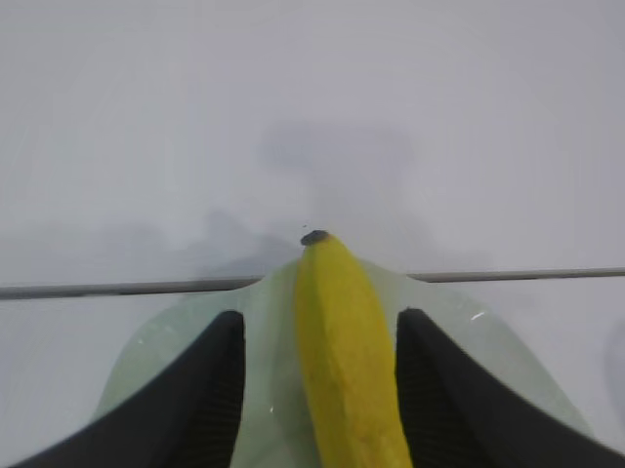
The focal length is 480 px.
**Could you estimate how far the plate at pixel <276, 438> is from the fingertips of the gripper?**
Approximately 11.5 cm

**Based on the wrist camera, what up or down move of the end effector aligns it with the banana?**
Down: 3.2 cm

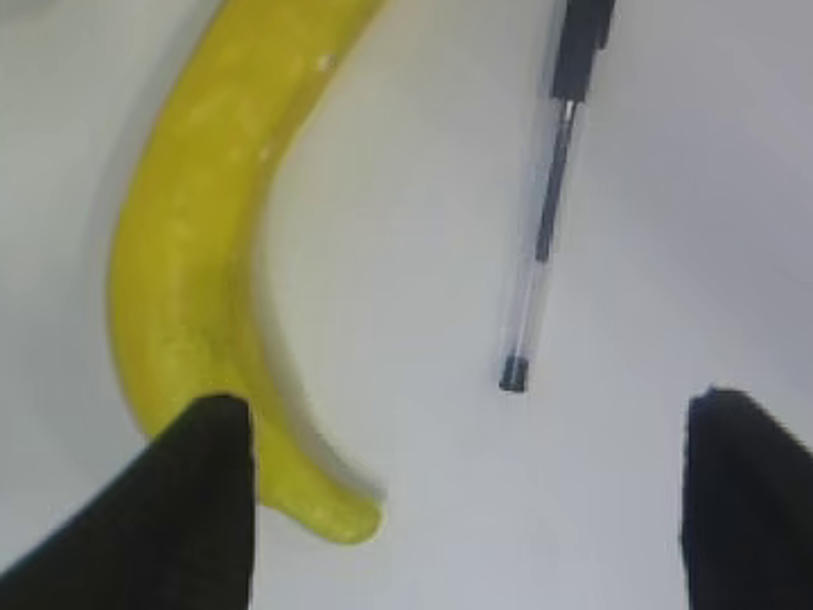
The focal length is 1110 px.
**Could you estimate how far the banana is from the fingertips of the gripper?**
Approximately 19.1 cm

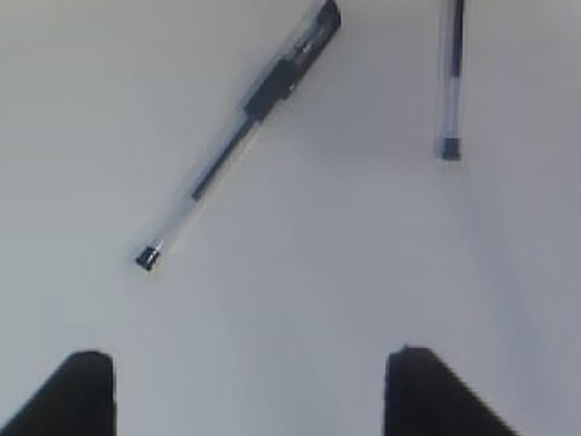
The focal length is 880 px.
**Could you estimate how far the pen at pixel <320, 26> is from the fingertips of the gripper?**
Approximately 30.5 cm

